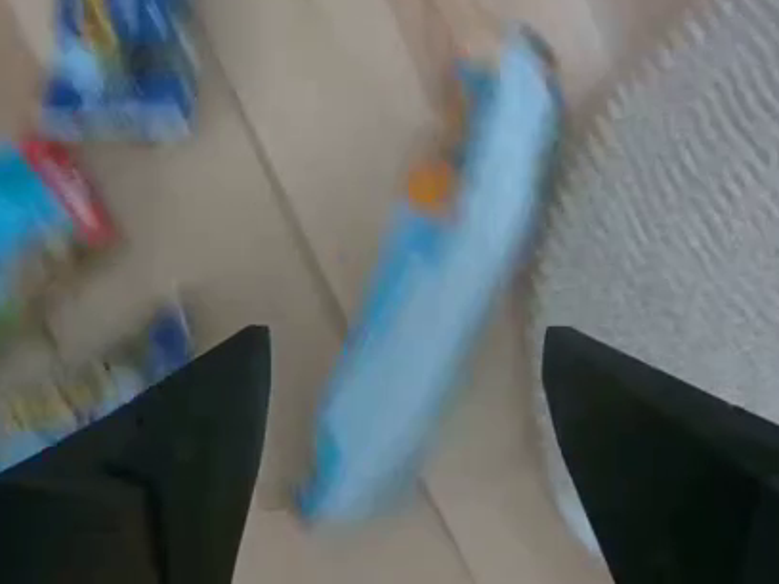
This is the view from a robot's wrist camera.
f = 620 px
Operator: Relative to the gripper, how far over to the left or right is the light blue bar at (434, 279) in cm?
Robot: Right 0.7 cm.
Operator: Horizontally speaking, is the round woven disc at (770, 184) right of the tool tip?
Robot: Yes.
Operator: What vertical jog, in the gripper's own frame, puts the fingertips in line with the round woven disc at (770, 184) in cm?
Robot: Up 2.0 cm.
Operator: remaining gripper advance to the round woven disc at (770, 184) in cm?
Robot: 3.9 cm.
